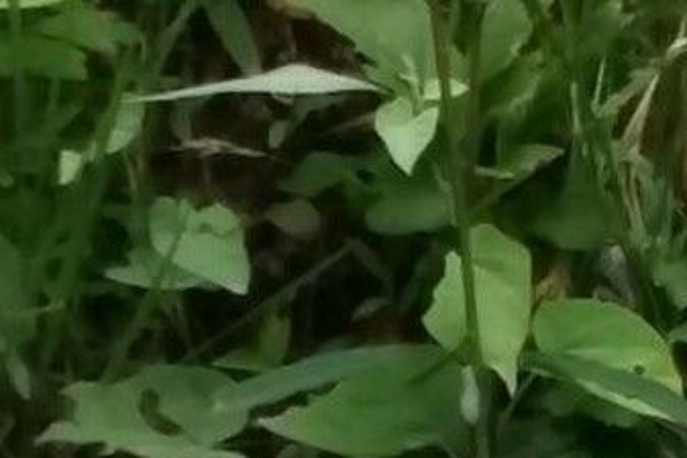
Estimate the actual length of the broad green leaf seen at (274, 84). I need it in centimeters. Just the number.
7.7
